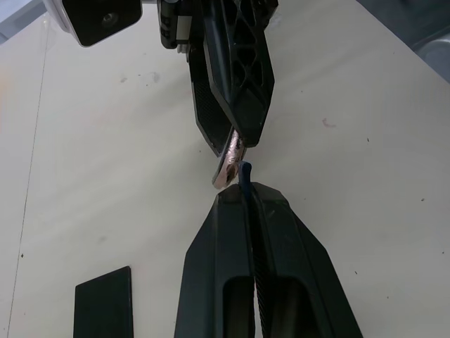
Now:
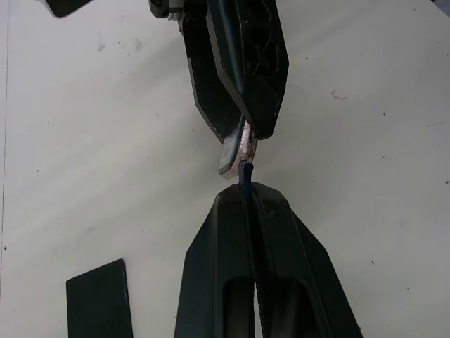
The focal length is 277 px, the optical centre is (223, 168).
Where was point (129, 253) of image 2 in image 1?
[135, 261]
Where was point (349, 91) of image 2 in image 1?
[335, 120]
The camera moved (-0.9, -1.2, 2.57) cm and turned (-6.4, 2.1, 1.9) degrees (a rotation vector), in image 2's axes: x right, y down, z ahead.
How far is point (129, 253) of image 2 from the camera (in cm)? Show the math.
Same point in image 1: (135, 261)
Lens distortion: small
Corrected for the turn = (135, 261) rotated by (6.4, -2.1, -1.9) degrees = (129, 232)
Parallax in y = 232 - 253 = -21 px
Pixels from centre = 232 - 168 = 64 px
Depth = (focal length × move down - pixels from centre × move ahead) / parallax = (277 × (-1.2) - 64 × 2.57) / (-21) = (-332.4 - 164.48) / (-21) = -496.88 / (-21) = 23.7 cm
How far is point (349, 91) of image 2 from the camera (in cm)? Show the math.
Same point in image 1: (335, 120)
Lens distortion: small
Corrected for the turn = (335, 120) rotated by (6.4, -2.1, -1.9) degrees = (324, 85)
Parallax in x = 324 - 349 = -25 px
Pixels from centre = 324 - 223 = 101 px
Depth = (focal length × move right - pixels from centre × move ahead) / parallax = (277 × (-0.9) - 101 × 2.57) / (-25) = (-249.3 - 259.57) / (-25) = -508.87 / (-25) = 20.4 cm
